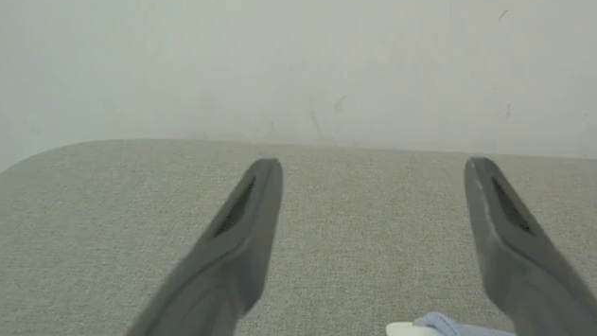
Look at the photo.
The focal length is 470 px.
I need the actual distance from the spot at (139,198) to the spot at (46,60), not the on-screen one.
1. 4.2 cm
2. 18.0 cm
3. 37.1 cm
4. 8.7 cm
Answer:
3.
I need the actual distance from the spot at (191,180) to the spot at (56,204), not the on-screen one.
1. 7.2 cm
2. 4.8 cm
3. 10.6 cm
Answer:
3.
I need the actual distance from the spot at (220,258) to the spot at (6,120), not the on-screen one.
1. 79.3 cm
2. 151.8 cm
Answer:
1.
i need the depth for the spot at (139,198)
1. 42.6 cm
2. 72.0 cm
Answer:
1.
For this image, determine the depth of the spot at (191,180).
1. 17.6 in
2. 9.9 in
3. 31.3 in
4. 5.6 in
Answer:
1.
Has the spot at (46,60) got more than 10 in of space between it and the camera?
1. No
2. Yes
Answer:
2.
